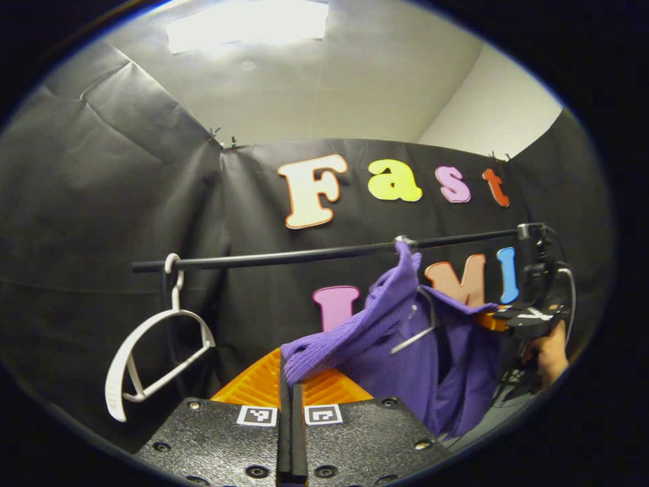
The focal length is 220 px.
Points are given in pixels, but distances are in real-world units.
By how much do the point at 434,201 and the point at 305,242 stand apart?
0.570 m

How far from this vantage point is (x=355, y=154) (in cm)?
87.1

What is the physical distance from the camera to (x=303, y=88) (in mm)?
1455

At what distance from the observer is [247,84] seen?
4.305 ft

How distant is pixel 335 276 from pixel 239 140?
87.3cm

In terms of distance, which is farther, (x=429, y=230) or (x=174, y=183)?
(x=429, y=230)

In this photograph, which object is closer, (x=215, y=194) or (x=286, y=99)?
(x=215, y=194)

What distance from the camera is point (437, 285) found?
0.647 meters

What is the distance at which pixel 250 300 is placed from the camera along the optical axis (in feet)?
1.958

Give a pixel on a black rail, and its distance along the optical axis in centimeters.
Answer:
(290, 257), 27.1 centimeters

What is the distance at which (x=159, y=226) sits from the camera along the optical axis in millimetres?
379

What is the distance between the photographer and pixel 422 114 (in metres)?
1.688

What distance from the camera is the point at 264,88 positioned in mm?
1390

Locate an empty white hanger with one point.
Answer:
(148, 358)

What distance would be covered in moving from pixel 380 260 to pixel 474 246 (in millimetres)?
439

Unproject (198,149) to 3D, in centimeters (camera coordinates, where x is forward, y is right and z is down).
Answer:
(61.3, -43.9, -39.5)

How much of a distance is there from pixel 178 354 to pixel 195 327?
284mm

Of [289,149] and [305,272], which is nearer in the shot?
[305,272]

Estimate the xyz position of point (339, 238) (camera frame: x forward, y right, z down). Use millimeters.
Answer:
(719, 51, -19)
